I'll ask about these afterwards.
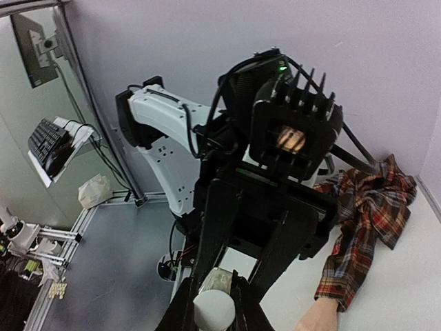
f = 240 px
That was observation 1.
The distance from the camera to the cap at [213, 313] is 7.1 centimetres.
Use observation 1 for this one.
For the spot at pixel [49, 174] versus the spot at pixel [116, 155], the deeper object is the spot at pixel [116, 155].
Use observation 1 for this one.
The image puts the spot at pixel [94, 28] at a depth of 50.1 centimetres.
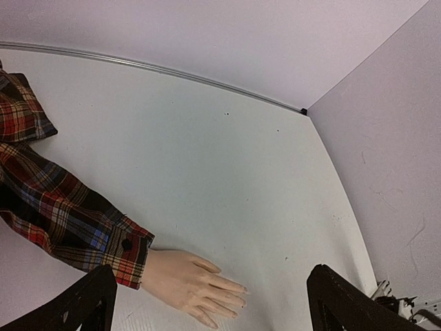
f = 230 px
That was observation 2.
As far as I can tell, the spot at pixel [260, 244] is 42.6 centimetres from the camera.
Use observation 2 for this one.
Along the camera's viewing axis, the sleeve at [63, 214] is 23.5 centimetres out.
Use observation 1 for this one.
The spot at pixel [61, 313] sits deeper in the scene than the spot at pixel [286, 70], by 34.6 centimetres.
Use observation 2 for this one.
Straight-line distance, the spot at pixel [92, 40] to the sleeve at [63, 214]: 41.2 centimetres.
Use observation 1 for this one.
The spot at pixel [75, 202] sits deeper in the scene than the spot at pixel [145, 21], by 107.2 centimetres.
